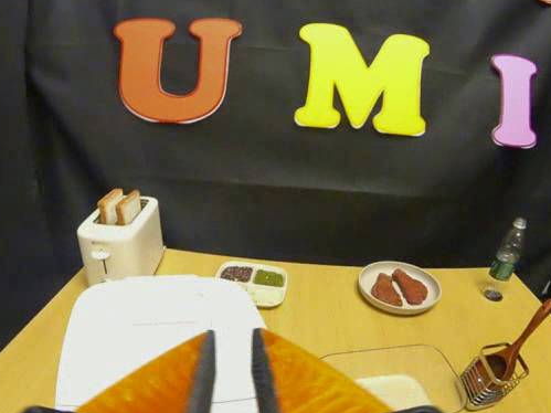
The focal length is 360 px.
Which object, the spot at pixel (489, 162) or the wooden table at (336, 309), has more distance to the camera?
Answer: The spot at pixel (489, 162).
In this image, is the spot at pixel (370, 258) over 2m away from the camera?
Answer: Nope.
